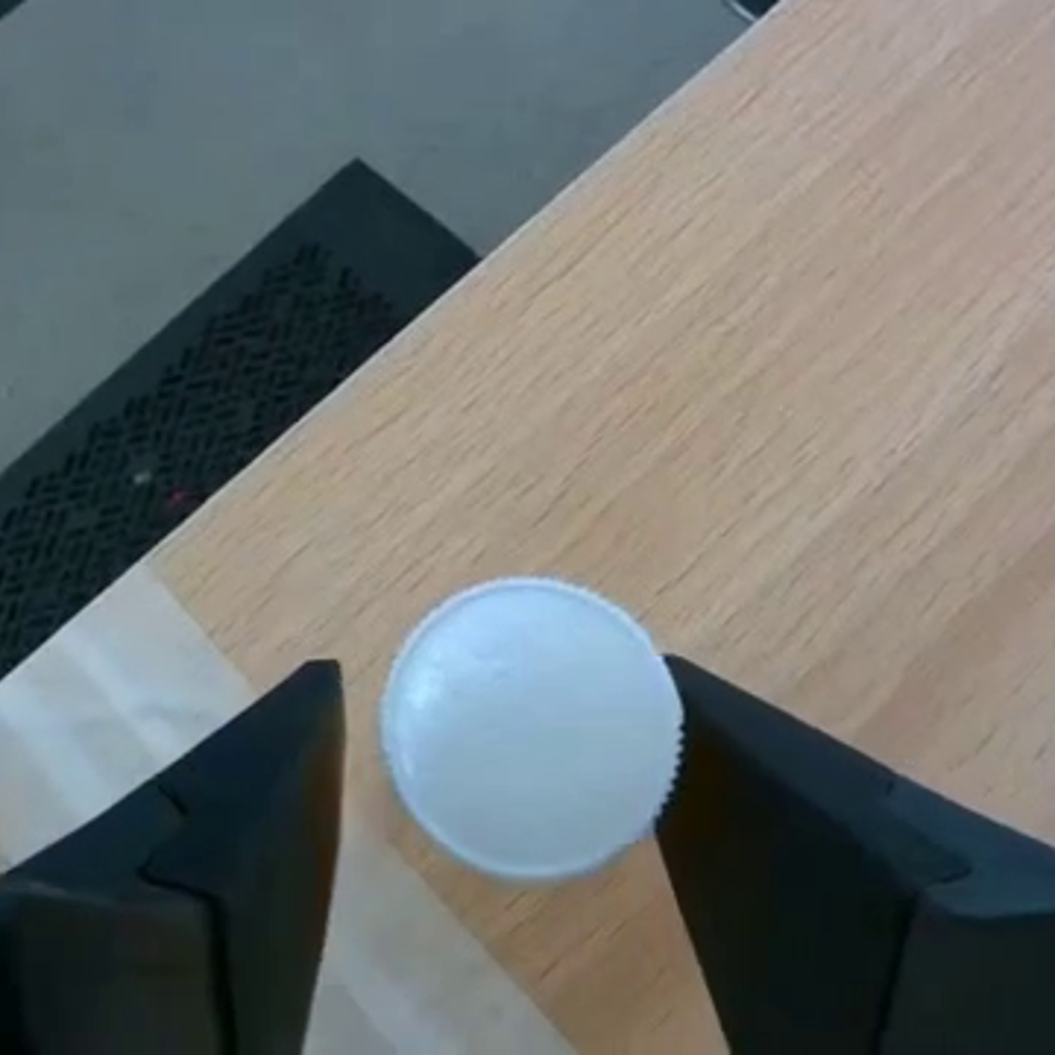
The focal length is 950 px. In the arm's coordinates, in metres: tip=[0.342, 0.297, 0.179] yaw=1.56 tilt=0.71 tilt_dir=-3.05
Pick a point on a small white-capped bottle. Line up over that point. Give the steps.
Small white-capped bottle: at (531, 728)
Spot straight below the gripper: (490, 702)
Error right in the picture ≈ 0.003 m
Error up in the picture ≈ -0.007 m
Picture right, in the arm's axes = (cos(yaw), sin(yaw)) = (cos(1.56), sin(1.56)) = (0.011, 1.000)
Picture up, in the arm's axes = (-sin(yaw), cos(yaw)) = (-1.000, 0.011)
Move = error right * picture right + error up * picture up = 0.003 * (0.011, 1.000) + (-0.007) * (-1.000, 0.011) = (0.007, 0.003) m
Target = tip + move = (0.342, 0.297) + (0.007, 0.003) = (0.349, 0.300) m
Length of the move = sqrt(0.007^2 + 0.003^2) = 0.008 m
Already lined up (within 0.02 m)? 0.008 < 0.02, so yes
